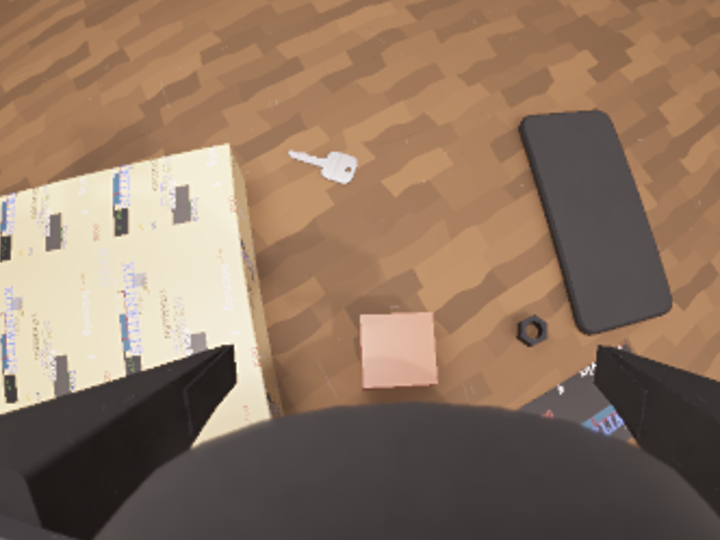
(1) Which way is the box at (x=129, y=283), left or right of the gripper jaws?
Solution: left
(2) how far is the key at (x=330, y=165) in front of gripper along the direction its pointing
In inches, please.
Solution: approx. 6.8 in
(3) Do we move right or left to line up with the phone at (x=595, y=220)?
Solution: right
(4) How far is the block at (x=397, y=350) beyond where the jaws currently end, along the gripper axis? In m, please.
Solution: approx. 0.098 m
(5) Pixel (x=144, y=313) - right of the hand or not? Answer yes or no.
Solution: no
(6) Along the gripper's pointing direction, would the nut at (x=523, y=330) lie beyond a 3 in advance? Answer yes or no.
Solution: yes
